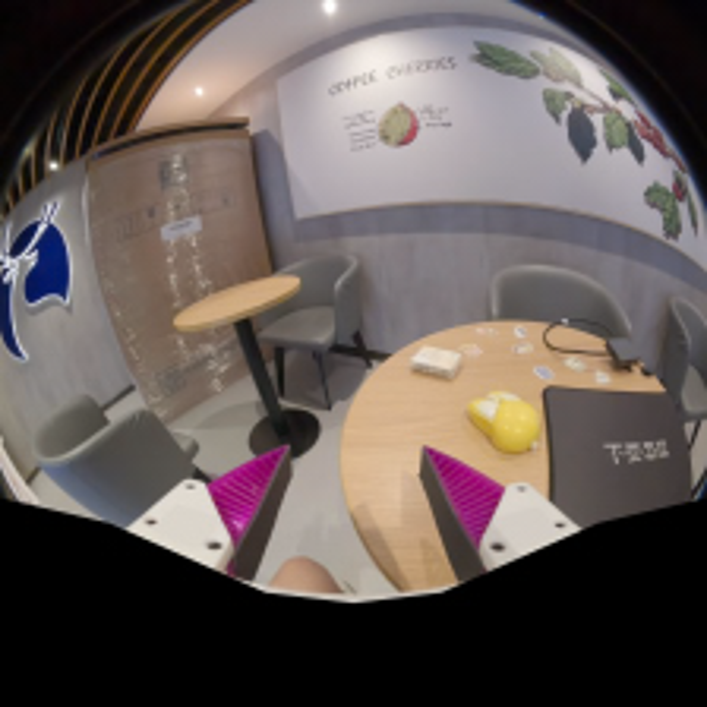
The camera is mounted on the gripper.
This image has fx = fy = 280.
At which pixel can you see a round wooden table, and how far away, in feet?
<405, 443>, 0.9 feet

From this vantage point, how far off is the tall small round table in feet? Leave out the unit.
2.9

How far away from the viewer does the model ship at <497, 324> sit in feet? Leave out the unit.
Model ship not visible.

